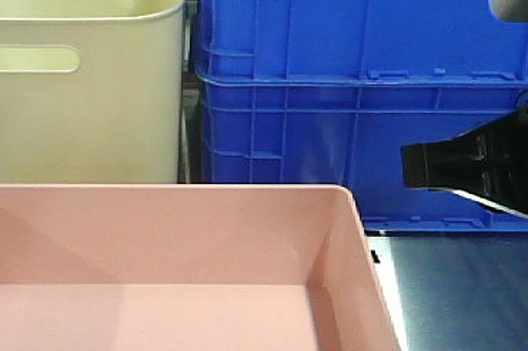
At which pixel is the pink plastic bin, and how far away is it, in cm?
(160, 313), 58.9 cm
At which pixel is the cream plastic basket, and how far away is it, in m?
(34, 53), 0.947 m
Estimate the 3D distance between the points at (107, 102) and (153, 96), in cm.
3.9
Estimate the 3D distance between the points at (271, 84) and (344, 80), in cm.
6.3
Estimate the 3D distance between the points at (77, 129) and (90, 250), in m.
0.105
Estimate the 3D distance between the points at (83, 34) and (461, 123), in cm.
34.7
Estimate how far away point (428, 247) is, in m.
0.676
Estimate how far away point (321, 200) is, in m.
0.584
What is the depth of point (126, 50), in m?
0.579
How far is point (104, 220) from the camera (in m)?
0.593
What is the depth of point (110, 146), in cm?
62.2
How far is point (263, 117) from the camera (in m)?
0.638
